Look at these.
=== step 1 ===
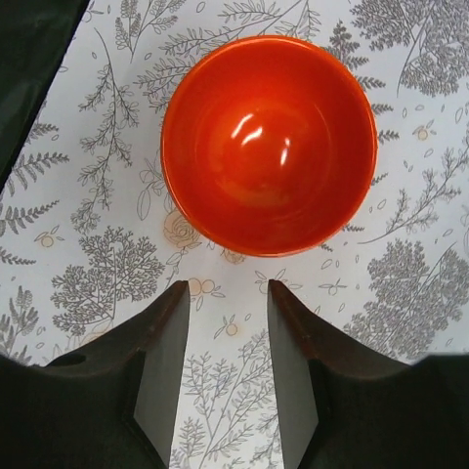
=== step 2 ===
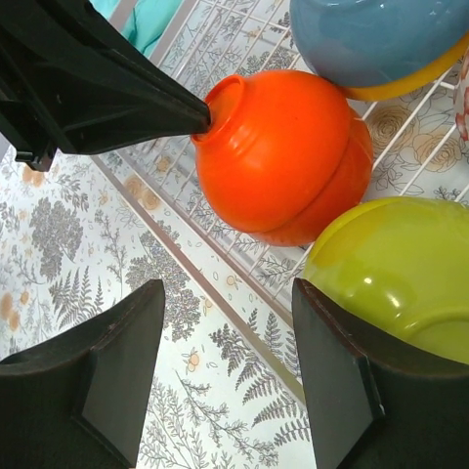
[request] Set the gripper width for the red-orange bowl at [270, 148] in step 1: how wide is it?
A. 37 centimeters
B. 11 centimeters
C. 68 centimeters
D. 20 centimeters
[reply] B
